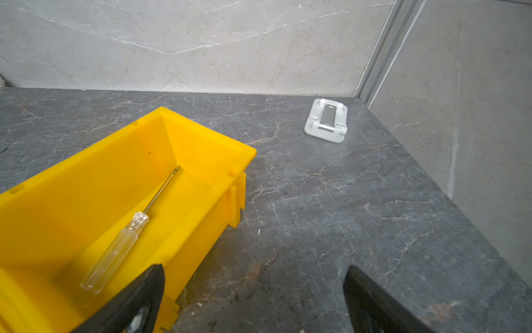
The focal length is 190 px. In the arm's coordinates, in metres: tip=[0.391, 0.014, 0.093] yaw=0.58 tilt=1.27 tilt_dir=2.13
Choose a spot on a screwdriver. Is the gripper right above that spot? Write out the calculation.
Screwdriver: at (97, 279)
Spot straight below the gripper: (254, 312)
Error right in the image: about -0.130 m
Error up in the image: about 0.016 m
Image right, in the arm's axes = (cos(yaw), sin(yaw)) = (cos(0.58), sin(0.58)) = (0.836, 0.548)
Image up, in the arm's axes = (-sin(yaw), cos(yaw)) = (-0.548, 0.836)
Move = error right * image right + error up * image up = -0.130 * (0.836, 0.548) + 0.016 * (-0.548, 0.836) = (-0.117, -0.058) m
Goal = tip + move = (0.391, 0.014) + (-0.117, -0.058) = (0.274, -0.044) m
Length of the move = sqrt((-0.117)^2 + (-0.058)^2) = 0.131 m
Lined up (within 0.02 m)? 0.131 >= 0.02, so no
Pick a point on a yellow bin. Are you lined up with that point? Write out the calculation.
Yellow bin: at (67, 211)
Spot straight below the gripper: (254, 312)
Error right in the image: about -0.154 m
Error up in the image: about 0.050 m
Image right, in the arm's axes = (cos(yaw), sin(yaw)) = (cos(0.58), sin(0.58)) = (0.836, 0.548)
Image up, in the arm's axes = (-sin(yaw), cos(yaw)) = (-0.548, 0.836)
Move = error right * image right + error up * image up = -0.154 * (0.836, 0.548) + 0.050 * (-0.548, 0.836) = (-0.156, -0.043) m
Goal = tip + move = (0.391, 0.014) + (-0.156, -0.043) = (0.235, -0.029) m
Length of the move = sqrt((-0.156)^2 + (-0.043)^2) = 0.162 m
Lined up (within 0.02 m)? 0.162 >= 0.02, so no
